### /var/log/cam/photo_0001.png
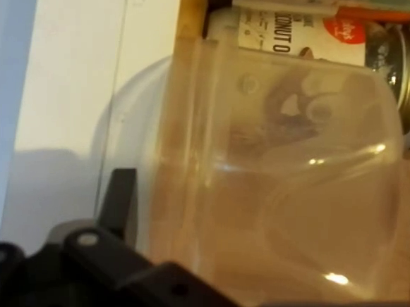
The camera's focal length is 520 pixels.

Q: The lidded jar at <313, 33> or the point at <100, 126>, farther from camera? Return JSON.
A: {"answer": "lidded jar at <313, 33>"}
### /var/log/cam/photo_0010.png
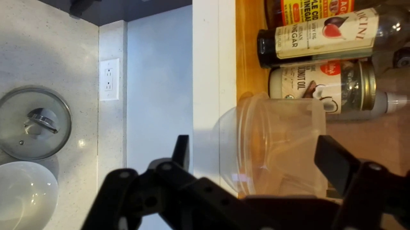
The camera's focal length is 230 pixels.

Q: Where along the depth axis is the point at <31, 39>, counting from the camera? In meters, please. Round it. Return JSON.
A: {"answer_m": 0.58}
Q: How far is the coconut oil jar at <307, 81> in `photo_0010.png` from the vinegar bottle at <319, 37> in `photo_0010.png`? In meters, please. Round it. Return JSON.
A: {"answer_m": 0.07}
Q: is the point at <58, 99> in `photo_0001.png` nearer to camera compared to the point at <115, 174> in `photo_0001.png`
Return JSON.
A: {"answer": false}
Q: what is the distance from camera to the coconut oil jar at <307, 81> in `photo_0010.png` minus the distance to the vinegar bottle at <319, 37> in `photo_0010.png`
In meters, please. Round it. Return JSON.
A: {"answer_m": 0.06}
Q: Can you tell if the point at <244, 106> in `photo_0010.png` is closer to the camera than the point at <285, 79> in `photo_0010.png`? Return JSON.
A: {"answer": true}
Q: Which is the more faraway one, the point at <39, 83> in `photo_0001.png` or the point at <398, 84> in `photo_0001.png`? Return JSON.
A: {"answer": "point at <398, 84> in `photo_0001.png`"}
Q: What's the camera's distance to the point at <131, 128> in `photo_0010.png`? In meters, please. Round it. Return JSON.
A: {"answer_m": 0.68}
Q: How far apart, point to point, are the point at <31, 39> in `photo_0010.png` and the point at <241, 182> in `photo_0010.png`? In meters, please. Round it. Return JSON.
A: {"answer_m": 0.63}
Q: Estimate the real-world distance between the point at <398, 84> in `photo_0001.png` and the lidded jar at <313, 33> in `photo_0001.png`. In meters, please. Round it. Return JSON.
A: {"answer_m": 0.06}
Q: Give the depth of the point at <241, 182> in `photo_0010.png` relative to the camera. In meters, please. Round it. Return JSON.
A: {"answer_m": 0.22}
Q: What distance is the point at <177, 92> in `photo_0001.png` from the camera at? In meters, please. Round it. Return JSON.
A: {"answer_m": 0.17}
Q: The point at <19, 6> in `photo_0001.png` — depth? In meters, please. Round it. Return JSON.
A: {"answer_m": 0.49}
